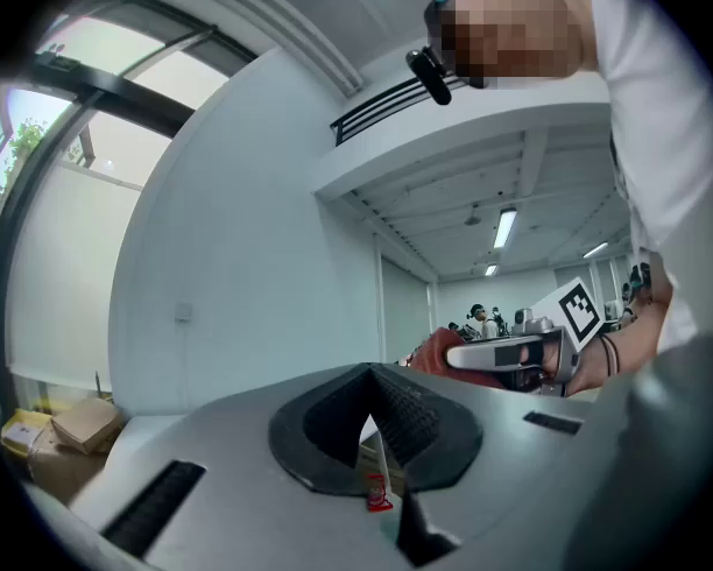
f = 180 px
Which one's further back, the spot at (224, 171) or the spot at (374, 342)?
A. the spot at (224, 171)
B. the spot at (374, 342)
B. the spot at (374, 342)

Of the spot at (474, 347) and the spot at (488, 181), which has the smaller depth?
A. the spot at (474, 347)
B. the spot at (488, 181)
A. the spot at (474, 347)

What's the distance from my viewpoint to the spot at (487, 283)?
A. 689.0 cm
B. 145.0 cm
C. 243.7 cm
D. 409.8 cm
D. 409.8 cm

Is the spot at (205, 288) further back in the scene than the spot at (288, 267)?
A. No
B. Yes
A. No

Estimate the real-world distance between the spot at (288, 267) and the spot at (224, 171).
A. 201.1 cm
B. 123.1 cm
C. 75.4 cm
C. 75.4 cm

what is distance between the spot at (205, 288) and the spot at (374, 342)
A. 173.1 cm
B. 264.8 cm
A. 173.1 cm

